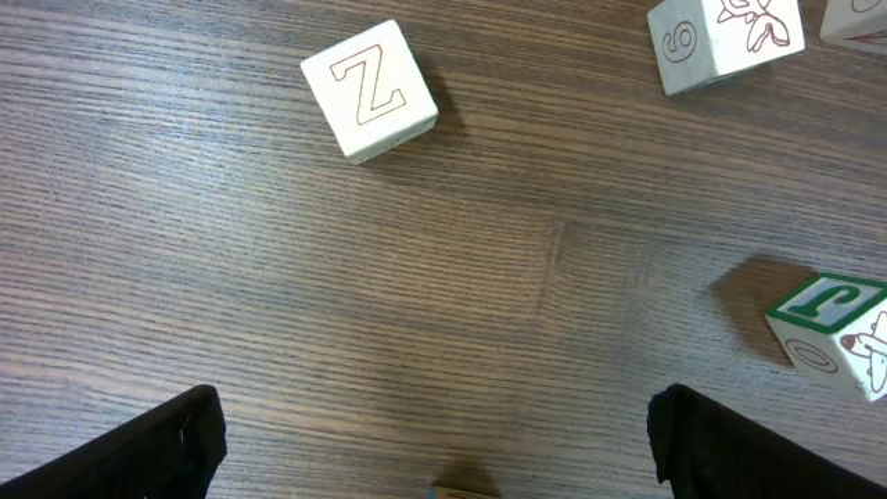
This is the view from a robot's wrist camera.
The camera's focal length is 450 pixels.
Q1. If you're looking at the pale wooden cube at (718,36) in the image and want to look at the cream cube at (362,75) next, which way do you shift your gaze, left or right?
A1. left

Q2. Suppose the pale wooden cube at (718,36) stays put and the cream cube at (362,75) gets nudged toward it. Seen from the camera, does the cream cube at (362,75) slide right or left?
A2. right

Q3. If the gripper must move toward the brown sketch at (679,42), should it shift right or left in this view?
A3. right

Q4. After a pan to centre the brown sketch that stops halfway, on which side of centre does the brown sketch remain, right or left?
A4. right

